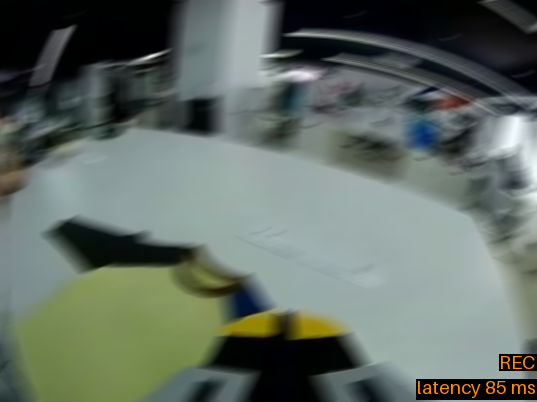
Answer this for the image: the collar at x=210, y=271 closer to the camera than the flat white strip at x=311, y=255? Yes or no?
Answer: Yes
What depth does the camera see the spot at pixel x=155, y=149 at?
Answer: 1.017 meters
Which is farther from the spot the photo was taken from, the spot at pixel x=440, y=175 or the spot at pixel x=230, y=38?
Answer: The spot at pixel x=230, y=38
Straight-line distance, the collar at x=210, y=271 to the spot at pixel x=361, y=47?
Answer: 6.282 meters
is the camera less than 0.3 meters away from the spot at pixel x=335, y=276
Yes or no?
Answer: No
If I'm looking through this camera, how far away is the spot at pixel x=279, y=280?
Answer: 0.376 meters
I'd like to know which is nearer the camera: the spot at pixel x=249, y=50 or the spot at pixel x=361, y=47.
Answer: The spot at pixel x=249, y=50
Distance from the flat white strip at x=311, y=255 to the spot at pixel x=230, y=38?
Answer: 2.886 meters
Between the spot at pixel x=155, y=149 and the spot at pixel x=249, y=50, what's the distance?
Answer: 2.422 meters
